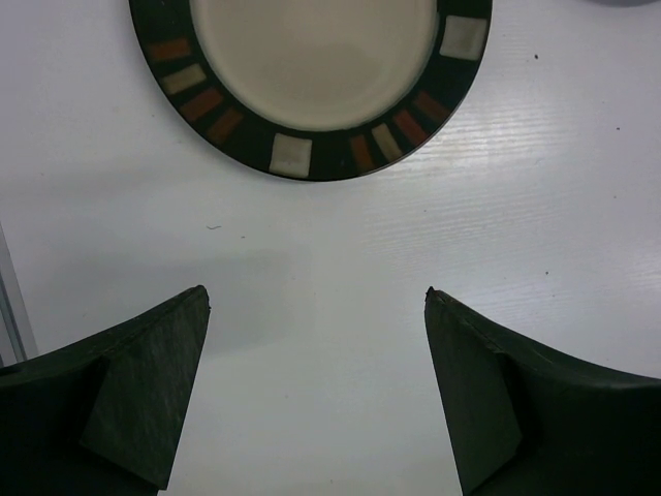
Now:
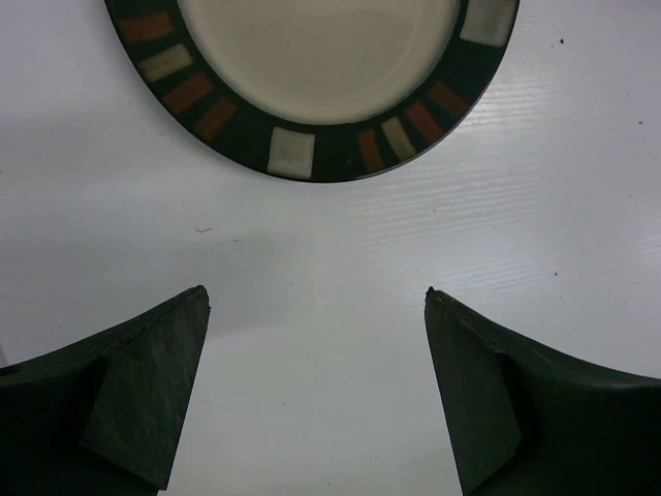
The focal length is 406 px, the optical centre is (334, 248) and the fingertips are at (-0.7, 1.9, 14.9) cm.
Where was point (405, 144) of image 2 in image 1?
[393, 147]
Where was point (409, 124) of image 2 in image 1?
[396, 129]
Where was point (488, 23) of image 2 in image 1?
[463, 40]
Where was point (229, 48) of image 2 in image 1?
[238, 67]
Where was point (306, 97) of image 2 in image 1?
[304, 108]
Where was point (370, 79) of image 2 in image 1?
[360, 91]
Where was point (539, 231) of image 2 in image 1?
[529, 231]
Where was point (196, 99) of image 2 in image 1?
[209, 109]
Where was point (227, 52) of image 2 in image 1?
[236, 70]
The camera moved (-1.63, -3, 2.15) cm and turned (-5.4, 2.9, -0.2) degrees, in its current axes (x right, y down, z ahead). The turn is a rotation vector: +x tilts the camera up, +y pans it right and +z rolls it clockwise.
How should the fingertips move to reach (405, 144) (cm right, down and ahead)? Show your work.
In image 1: (393, 147)
Lens distortion: small
Without the rotation = (393, 147) rotated by (5.4, -2.9, 0.2) degrees = (374, 106)
Shift in y = 106 - 144 = -38 px
Pixels from centre = 106 - 248 = -142 px
Depth = (focal length · move down - pixels from centre · move ahead) / shift = (406 · (-3) - (-142) · 2.15) / (-38) = (-1218 - (-305.3)) / (-38) = -912.7 / (-38) = 24.0 cm
Right of the camera = (x - centre x) · depth / focal length = (405 - 334) · 24.0 / 406 = 4.2 cm
Down from the camera = (y - centre y) · depth / focal length = (144 - 248) · 24.0 / 406 = -6.1 cm
From the fingertips = (right, down, depth) - fingertips = (4.2, -6.1, 24.0) - (-0.7, 1.9, 14.9) = (4.9, -8.0, 9.1) cm
Would the fingertips close on that exact spot? no
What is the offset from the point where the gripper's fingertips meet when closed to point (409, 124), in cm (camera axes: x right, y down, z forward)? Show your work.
In image 1: (396, 129)
Lens distortion: small
Without the rotation = (396, 129) rotated by (5.4, -2.9, 0.2) degrees = (377, 87)
Shift in y = 87 - 124 = -37 px
Pixels from centre = 87 - 248 = -161 px
Depth = (focal length · move down - pixels from centre · move ahead) / shift = (406 · (-3) - (-161) · 2.15) / (-37) = (-1218 - (-346.15)) / (-37) = -871.85 / (-37) = 23.6 cm
Right of the camera = (x - centre x) · depth / focal length = (409 - 334) · 23.6 / 406 = 4.4 cm
Down from the camera = (y - centre y) · depth / focal length = (124 - 248) · 23.6 / 406 = -7.2 cm
From the fingertips = (right, down, depth) - fingertips = (4.4, -7.2, 23.6) - (-0.7, 1.9, 14.9) = (5.1, -9.1, 8.7) cm
Would the fingertips close on that exact spot? no
